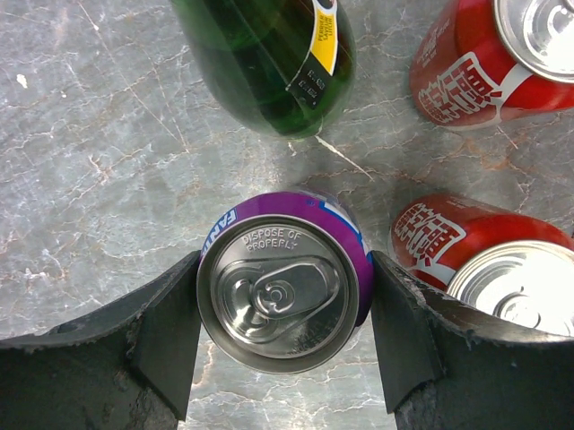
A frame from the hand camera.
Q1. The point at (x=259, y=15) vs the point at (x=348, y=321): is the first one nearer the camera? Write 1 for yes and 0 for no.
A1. 1

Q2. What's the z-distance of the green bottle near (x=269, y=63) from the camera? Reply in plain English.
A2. Roughly 0.101 metres from the viewpoint.

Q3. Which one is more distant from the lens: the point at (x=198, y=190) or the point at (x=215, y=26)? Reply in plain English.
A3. It would be the point at (x=198, y=190).

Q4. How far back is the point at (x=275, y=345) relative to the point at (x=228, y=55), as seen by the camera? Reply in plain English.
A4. The point at (x=275, y=345) is farther by 0.021 metres.

